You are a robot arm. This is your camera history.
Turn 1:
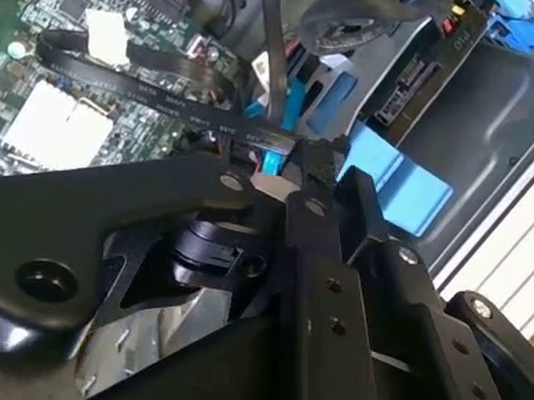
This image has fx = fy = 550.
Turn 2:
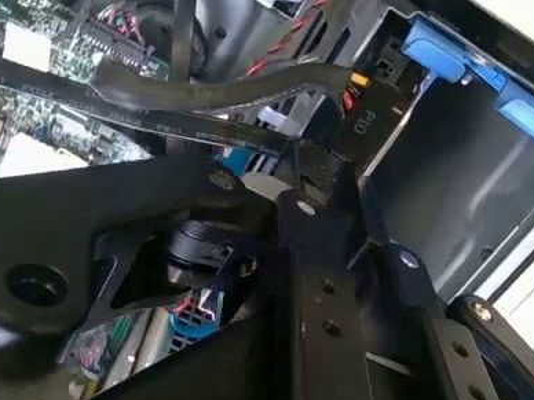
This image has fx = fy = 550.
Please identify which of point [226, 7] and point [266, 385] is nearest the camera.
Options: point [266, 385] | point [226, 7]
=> point [266, 385]
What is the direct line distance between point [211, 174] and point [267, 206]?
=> 1.3 cm
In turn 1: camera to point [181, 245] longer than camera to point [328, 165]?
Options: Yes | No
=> No
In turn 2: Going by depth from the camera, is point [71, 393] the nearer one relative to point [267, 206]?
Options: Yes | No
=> Yes
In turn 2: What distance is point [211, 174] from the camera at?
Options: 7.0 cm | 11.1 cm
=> 11.1 cm
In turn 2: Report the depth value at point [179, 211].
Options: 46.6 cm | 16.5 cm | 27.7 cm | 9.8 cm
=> 9.8 cm
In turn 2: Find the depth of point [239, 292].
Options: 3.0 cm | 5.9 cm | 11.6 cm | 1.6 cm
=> 11.6 cm
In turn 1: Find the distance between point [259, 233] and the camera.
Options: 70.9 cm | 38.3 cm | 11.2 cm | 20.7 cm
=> 11.2 cm
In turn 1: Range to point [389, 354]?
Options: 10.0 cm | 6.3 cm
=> 10.0 cm
